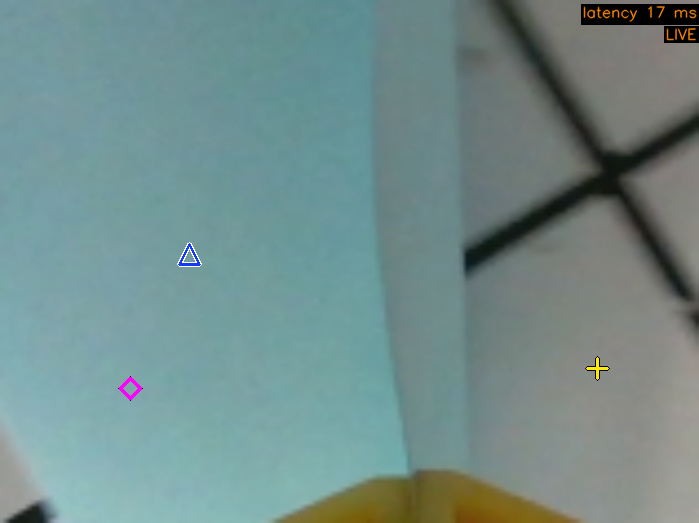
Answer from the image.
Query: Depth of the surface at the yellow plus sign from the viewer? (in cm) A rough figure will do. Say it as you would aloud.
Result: fourteen centimetres
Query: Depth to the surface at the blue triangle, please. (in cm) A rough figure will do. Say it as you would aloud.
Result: fifteen centimetres
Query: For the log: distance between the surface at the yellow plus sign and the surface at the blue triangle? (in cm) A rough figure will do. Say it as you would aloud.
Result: seven centimetres
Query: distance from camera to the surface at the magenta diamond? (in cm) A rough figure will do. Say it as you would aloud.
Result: fifteen centimetres
